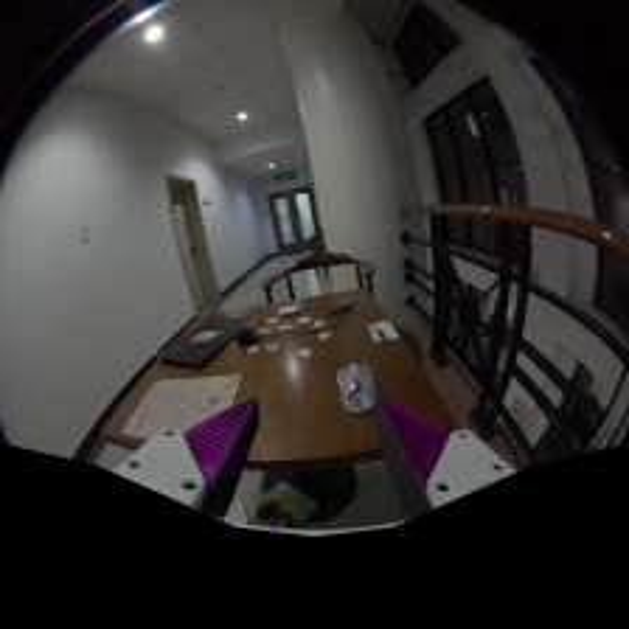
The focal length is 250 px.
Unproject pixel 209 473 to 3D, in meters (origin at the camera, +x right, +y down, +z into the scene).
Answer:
(-0.041, 0.062, 0.074)

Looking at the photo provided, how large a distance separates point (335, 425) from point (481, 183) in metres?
5.577

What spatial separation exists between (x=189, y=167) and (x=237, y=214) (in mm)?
2241

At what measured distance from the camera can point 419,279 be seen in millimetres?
1817

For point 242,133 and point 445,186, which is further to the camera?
point 445,186

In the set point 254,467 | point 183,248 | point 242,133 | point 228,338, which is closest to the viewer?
point 254,467

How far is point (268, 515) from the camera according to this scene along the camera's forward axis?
72.9cm

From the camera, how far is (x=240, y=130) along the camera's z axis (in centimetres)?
346.1

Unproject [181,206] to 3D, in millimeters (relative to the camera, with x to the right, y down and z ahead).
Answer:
(-2126, -1704, 3209)

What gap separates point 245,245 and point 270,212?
1.780 metres

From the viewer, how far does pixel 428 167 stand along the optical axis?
15.666 feet

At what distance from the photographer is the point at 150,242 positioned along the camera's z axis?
218.8 centimetres

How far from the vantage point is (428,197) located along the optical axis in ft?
16.614

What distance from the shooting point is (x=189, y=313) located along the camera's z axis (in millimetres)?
3029

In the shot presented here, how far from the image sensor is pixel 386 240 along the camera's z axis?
64.71 inches

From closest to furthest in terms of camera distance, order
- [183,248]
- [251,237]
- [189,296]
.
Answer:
[189,296] → [183,248] → [251,237]

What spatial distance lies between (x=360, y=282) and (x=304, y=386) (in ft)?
3.979

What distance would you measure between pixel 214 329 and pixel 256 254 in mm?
6126

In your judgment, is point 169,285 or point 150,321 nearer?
point 150,321

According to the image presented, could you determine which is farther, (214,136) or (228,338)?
(214,136)

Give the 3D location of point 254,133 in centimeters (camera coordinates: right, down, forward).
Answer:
(-118.4, -350.9, 370.9)

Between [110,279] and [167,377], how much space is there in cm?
182.1

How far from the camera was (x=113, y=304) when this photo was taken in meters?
1.621
